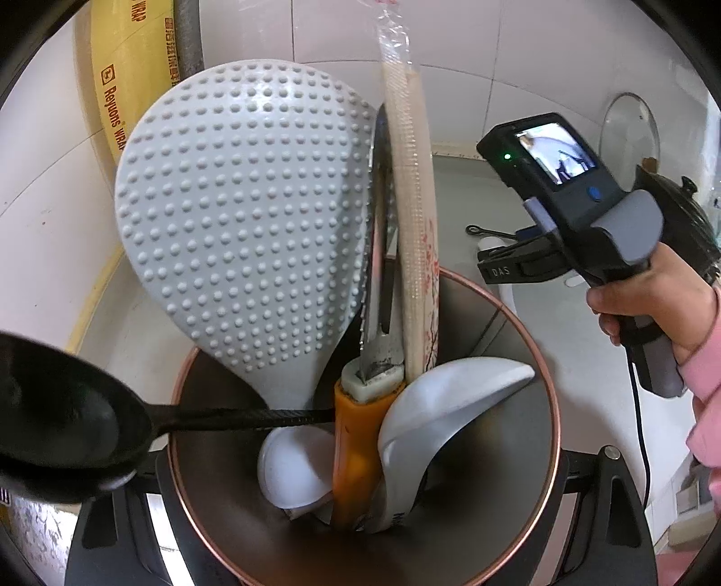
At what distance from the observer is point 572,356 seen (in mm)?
278

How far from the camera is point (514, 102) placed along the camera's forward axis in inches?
13.52

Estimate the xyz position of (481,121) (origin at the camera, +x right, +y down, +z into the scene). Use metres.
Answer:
(0.232, -0.349, 0.388)

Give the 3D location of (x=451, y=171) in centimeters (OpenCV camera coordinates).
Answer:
(18.6, -27.3, 47.1)

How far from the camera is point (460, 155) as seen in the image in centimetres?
44.8

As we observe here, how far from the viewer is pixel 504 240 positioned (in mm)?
413

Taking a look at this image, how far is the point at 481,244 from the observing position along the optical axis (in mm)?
399

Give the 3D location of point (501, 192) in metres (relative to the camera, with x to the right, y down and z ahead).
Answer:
(0.307, -0.251, 0.491)

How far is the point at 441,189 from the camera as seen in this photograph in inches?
19.18

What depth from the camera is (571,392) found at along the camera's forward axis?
24.9 centimetres

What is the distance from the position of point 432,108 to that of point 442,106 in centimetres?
2.0

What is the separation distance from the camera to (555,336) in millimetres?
299

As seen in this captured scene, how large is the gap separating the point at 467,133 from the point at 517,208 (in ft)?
0.626

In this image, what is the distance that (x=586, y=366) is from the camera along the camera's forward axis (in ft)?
0.876

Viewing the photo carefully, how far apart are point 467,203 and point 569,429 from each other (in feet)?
1.436
